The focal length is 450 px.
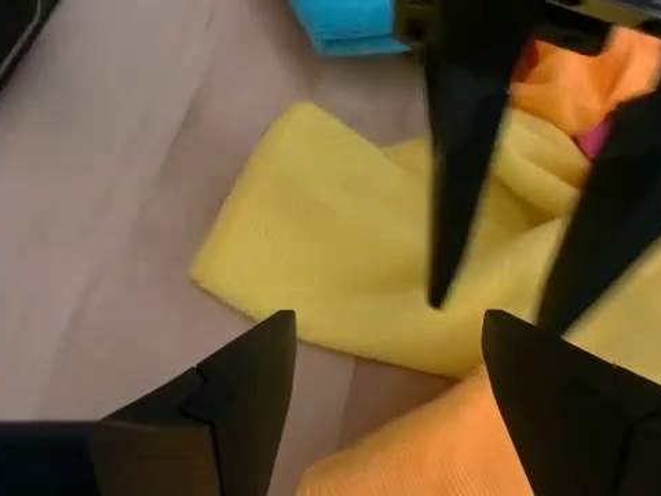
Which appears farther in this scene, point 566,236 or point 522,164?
point 522,164

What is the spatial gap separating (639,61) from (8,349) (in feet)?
1.00

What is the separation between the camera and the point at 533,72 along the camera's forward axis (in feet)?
0.71

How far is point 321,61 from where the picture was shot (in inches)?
8.22

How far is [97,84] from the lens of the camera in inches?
6.76

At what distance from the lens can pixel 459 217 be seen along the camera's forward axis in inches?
4.12

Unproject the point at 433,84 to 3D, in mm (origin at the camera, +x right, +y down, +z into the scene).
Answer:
(23, -37, 99)

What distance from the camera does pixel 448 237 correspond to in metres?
0.11

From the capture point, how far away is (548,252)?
0.17 meters

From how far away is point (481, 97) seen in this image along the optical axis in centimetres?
9.6

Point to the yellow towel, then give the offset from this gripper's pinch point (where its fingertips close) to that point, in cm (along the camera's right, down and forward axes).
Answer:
(332, 269), offset (-1.6, -1.1, 6.1)

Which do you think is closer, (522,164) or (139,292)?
(139,292)

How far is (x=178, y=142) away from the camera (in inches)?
6.93

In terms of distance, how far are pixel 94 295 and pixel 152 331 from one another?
0.072 feet

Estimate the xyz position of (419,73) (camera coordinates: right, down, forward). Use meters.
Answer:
(0.046, -0.089, 0.226)

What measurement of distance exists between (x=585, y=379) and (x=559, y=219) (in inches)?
5.45

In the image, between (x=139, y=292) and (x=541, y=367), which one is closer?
(x=541, y=367)

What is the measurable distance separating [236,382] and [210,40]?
16.9 centimetres
